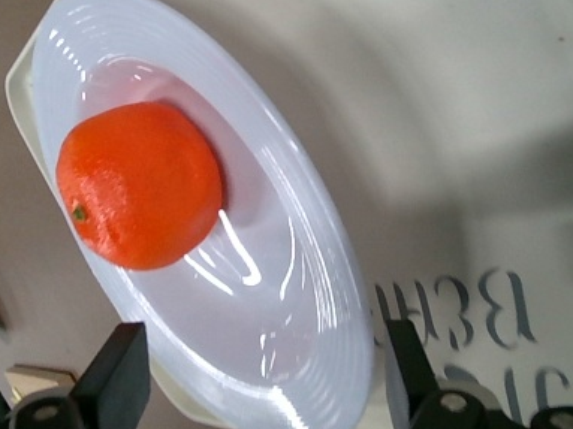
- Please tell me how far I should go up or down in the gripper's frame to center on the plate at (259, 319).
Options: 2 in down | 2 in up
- 2 in down
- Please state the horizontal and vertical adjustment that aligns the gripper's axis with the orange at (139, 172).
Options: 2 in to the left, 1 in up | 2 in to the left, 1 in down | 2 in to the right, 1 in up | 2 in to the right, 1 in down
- 2 in to the left, 1 in up
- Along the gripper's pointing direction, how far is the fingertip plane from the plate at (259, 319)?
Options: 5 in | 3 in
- 5 in
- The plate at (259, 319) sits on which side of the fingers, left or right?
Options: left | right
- left
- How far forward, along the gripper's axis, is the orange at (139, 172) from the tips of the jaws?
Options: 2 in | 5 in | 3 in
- 3 in
